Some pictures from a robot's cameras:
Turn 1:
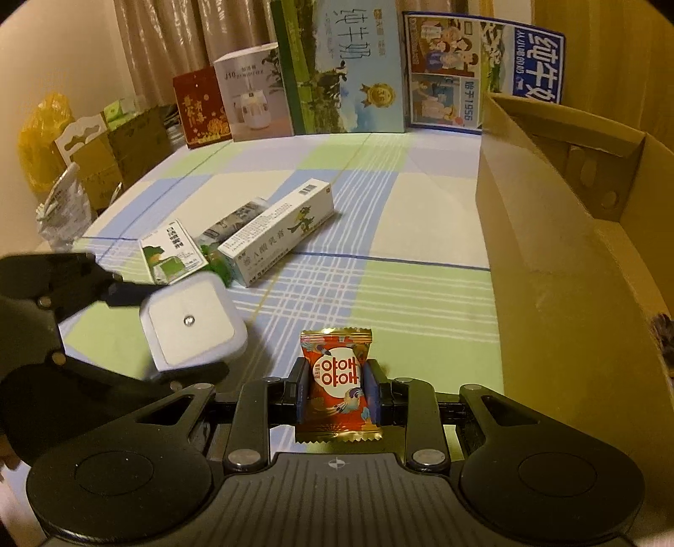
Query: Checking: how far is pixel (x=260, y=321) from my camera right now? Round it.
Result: about 25 centimeters
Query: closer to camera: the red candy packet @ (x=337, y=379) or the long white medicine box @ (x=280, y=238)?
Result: the red candy packet
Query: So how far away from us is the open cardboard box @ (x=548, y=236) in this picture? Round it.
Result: about 12 centimeters
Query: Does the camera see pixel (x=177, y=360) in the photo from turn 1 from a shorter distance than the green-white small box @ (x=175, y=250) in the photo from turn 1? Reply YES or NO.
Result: YES
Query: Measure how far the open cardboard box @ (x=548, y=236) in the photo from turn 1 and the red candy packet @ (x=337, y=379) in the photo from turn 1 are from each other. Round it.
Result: about 12 centimeters
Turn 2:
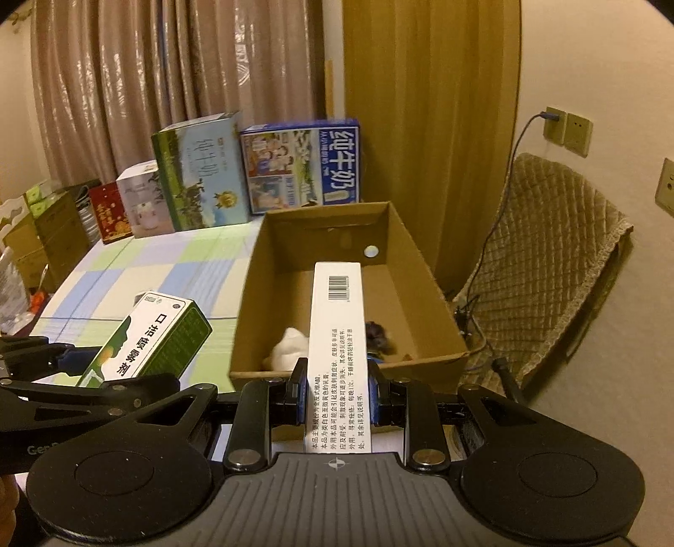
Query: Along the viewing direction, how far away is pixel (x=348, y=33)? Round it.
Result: about 57 centimeters
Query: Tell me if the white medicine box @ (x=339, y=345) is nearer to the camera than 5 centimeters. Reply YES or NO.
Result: NO
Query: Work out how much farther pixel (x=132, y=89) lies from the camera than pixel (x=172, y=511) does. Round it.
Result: about 112 centimeters
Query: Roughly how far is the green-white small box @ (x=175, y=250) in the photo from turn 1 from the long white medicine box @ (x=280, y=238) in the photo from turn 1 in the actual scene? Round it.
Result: about 11 centimeters
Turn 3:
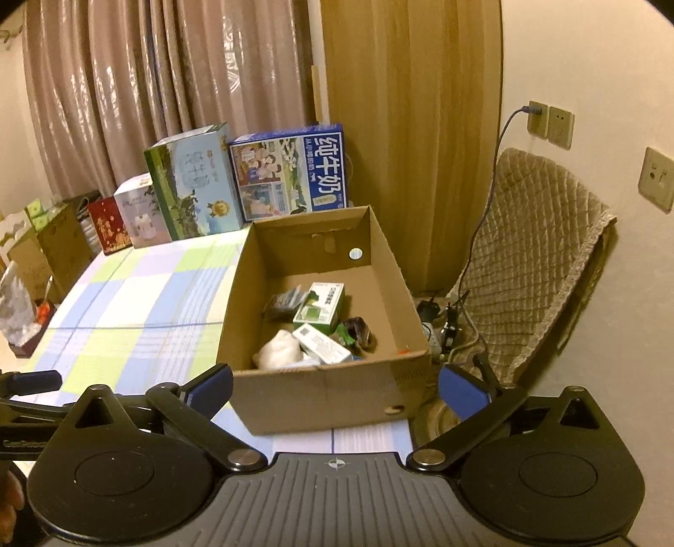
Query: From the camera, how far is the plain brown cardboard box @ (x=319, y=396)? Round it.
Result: about 31 centimeters
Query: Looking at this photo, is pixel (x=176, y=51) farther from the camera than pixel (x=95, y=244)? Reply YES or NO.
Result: NO
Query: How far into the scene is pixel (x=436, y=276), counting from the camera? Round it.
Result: about 110 centimeters
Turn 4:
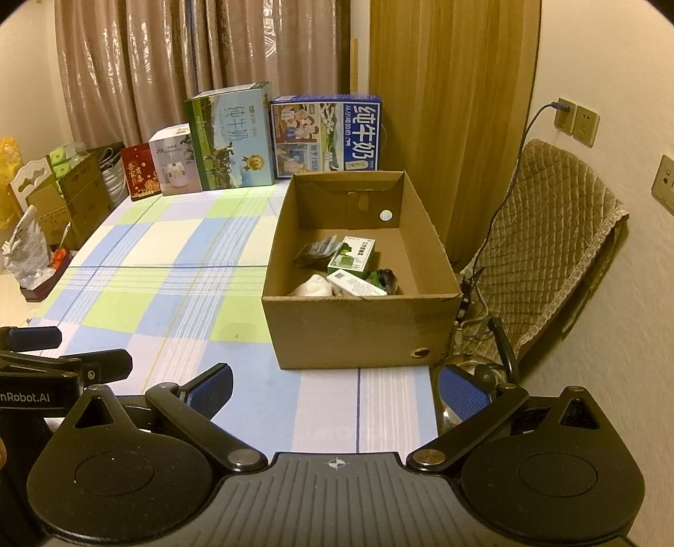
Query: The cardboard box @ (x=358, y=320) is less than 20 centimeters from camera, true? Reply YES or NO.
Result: NO
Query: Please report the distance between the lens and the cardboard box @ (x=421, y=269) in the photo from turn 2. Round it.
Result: about 38 centimeters
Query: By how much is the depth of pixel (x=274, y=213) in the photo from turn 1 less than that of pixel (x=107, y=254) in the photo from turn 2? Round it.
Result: 41 centimeters
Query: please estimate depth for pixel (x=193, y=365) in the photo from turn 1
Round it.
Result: about 17 centimeters
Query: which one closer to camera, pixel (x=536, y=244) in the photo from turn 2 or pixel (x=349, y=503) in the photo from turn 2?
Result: pixel (x=349, y=503) in the photo from turn 2
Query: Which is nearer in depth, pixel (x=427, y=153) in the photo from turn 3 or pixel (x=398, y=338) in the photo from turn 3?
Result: pixel (x=398, y=338) in the photo from turn 3
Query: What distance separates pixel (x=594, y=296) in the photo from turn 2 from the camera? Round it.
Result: about 51 centimeters
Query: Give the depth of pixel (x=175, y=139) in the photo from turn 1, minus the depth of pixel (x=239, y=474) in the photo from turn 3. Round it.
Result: 120 centimeters
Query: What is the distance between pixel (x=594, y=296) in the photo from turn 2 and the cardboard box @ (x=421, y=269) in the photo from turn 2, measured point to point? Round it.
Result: about 47 centimeters
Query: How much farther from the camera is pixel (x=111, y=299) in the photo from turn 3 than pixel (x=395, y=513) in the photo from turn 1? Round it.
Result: 57 centimeters
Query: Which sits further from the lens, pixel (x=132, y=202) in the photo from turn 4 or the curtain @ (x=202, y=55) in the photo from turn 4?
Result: the curtain @ (x=202, y=55) in the photo from turn 4
